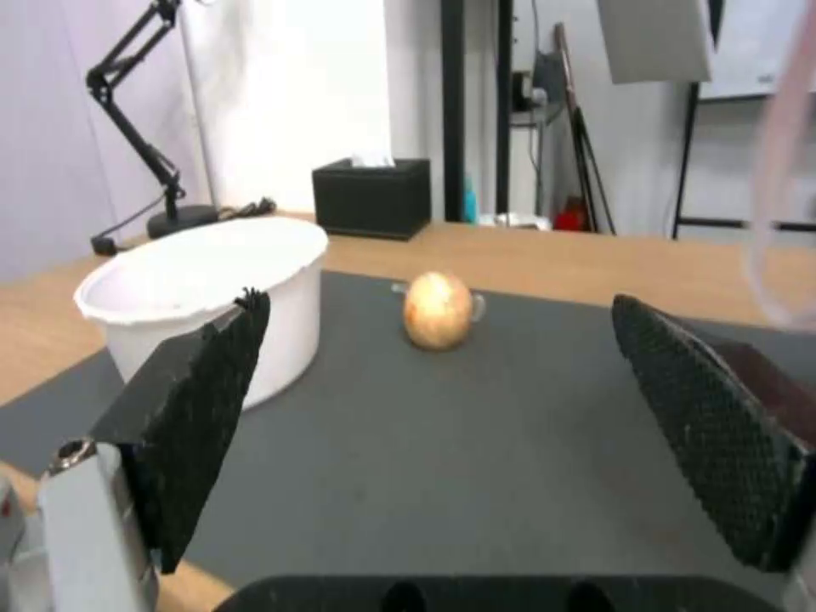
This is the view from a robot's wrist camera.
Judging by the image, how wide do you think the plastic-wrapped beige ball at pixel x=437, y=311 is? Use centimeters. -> 7.7
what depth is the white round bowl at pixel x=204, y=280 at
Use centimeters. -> 50.2
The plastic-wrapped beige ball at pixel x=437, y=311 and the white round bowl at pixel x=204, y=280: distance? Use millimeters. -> 289
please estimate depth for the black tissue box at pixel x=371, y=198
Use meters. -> 0.751
